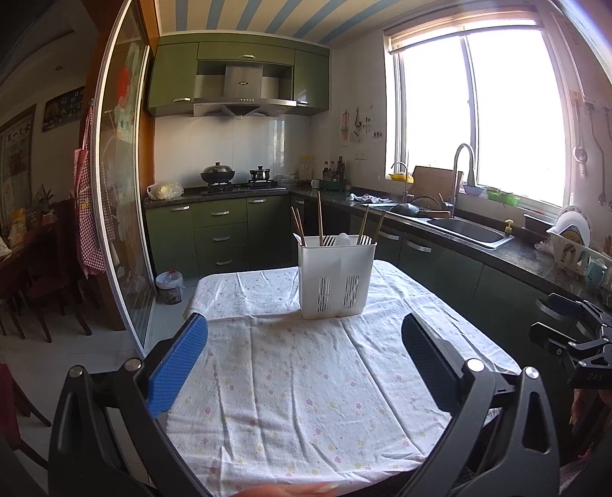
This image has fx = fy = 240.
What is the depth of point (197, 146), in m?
2.036
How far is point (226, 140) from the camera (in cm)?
214.2
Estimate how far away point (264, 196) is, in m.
1.965
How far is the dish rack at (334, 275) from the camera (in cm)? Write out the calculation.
Real size ≈ 14.1 cm
Edges: (298, 276), (370, 277)
Size in pixels = √((370 − 298)² + (277 − 276)²) = 72 px
Depth = focal length × real size ÷ size in pixels = 240 × 14.1 ÷ 72 = 47.0 cm
